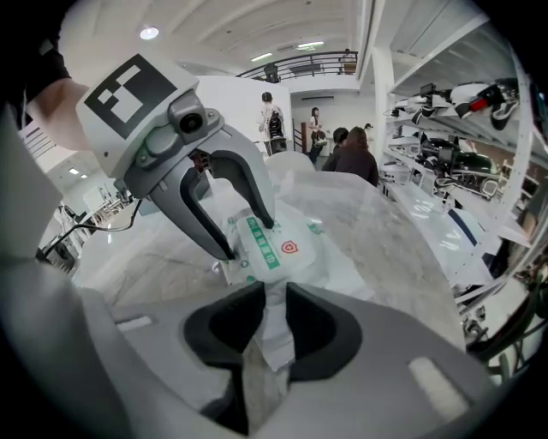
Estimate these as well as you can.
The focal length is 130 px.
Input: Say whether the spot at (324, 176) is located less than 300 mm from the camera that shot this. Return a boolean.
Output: False
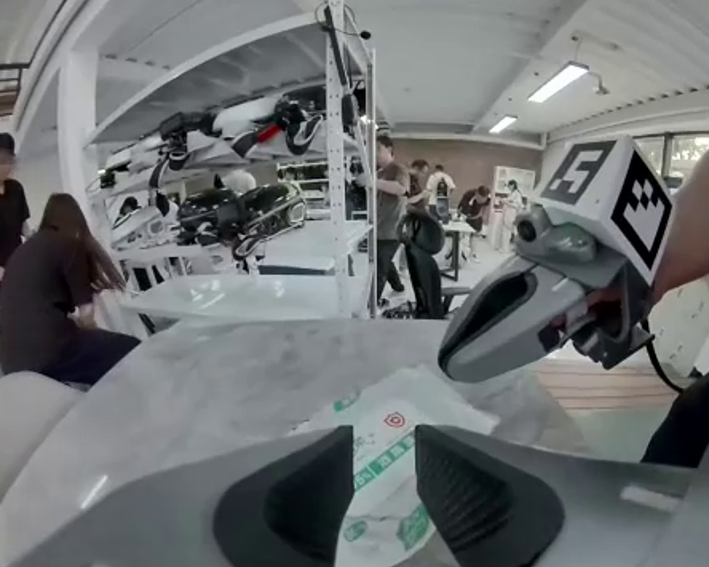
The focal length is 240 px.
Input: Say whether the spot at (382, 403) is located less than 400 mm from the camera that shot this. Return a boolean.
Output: True
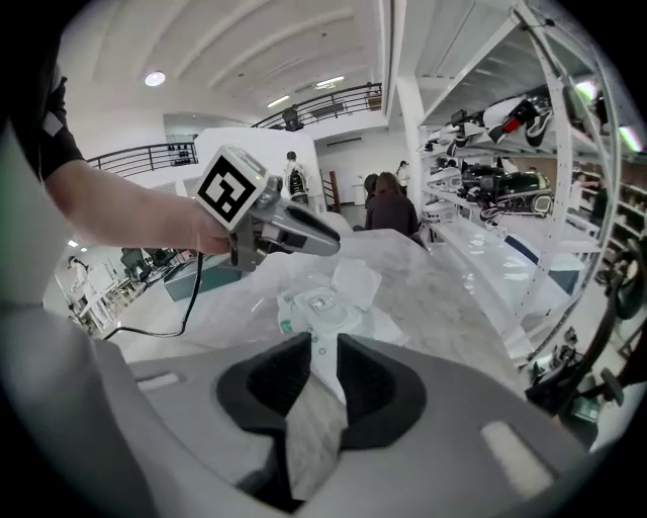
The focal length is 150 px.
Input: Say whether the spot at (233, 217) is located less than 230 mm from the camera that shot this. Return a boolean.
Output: True
